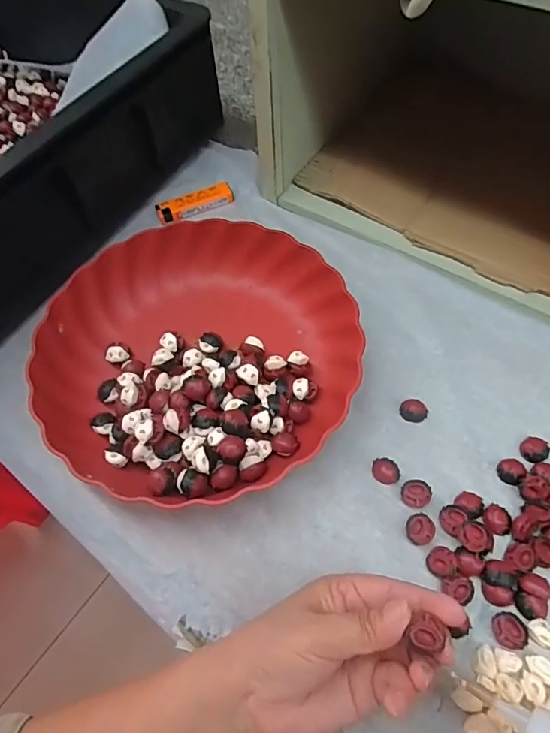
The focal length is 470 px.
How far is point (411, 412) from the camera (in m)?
0.36
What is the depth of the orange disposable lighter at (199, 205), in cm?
48.7
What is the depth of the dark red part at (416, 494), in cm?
33.0
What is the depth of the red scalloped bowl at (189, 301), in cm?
37.5
